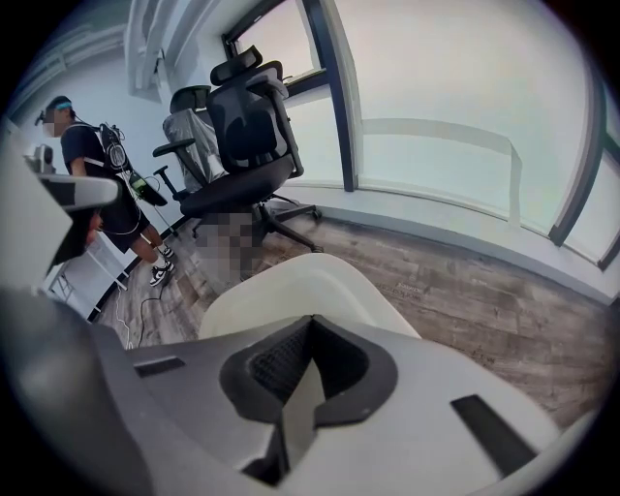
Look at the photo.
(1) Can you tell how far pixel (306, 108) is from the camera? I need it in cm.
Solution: 84.5 centimeters
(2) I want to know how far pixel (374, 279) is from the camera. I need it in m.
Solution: 0.584 meters
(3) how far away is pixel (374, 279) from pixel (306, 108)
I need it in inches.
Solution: 47.8 inches
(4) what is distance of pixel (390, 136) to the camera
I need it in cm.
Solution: 71.7 centimeters
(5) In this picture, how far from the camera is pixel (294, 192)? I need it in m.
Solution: 1.266 meters
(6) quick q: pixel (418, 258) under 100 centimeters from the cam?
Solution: yep
